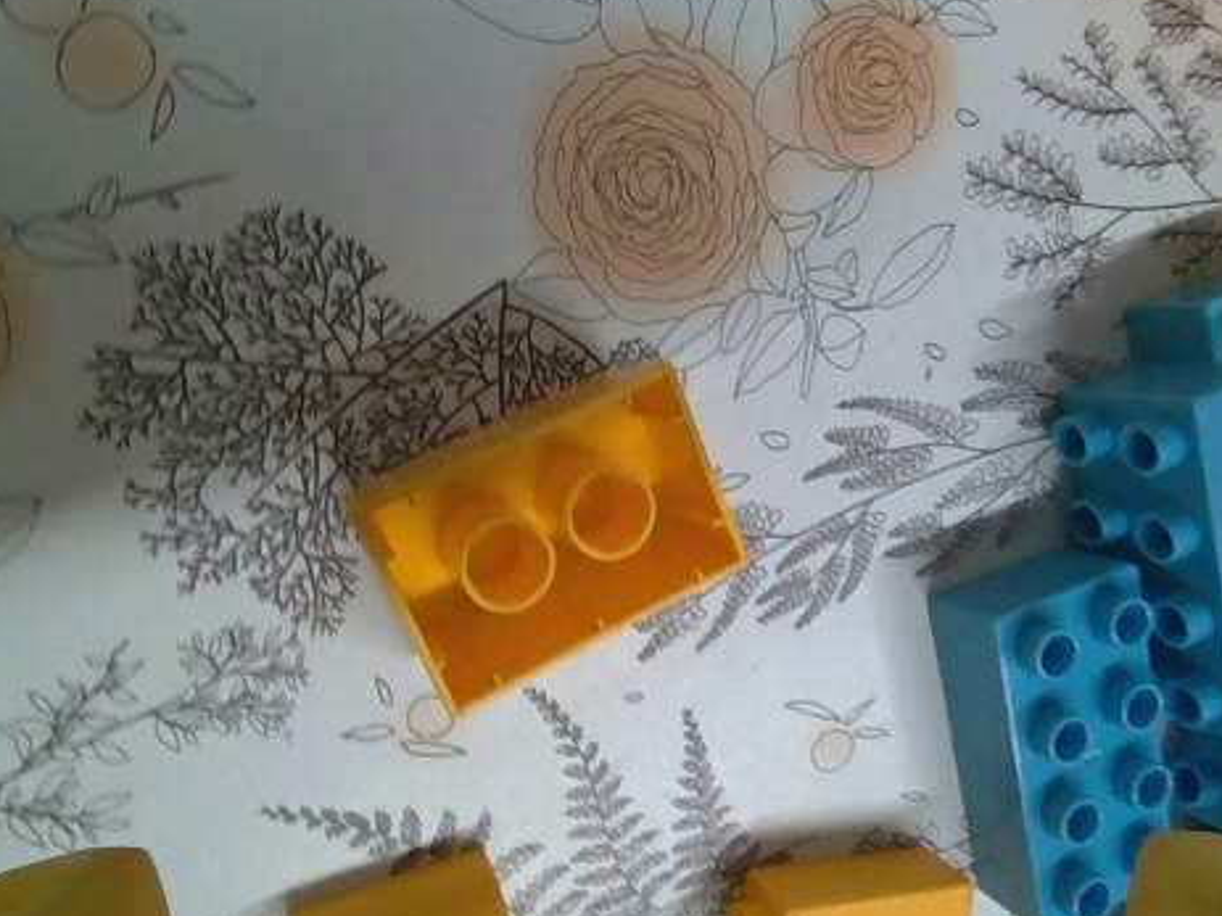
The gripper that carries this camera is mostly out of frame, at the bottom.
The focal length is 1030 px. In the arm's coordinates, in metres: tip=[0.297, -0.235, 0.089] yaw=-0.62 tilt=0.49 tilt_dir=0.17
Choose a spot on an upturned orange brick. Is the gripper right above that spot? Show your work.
Upturned orange brick: pixel (547, 531)
Going straight down, the gripper lands at: (480, 683)
Error right in the picture ≈ 0.006 m
Error up in the picture ≈ 0.025 m
Picture right, in the arm's axes = (cos(yaw), sin(yaw)) = (cos(-0.62), sin(-0.62)) = (0.814, -0.581)
Picture up, in the arm's axes = (-sin(yaw), cos(yaw)) = (0.581, 0.814)
Move = error right × picture right + error up × picture up = 0.006 × (0.814, -0.581) + 0.025 × (0.581, 0.814) = (0.019, 0.017) m
New position = tip + move = (0.297, -0.235) + (0.019, 0.017) = (0.316, -0.218) m
Length of the move = √(0.019² + 0.017²) = 0.025 m
Lined up (within 0.02 m)? 0.025 ≥ 0.02, so no
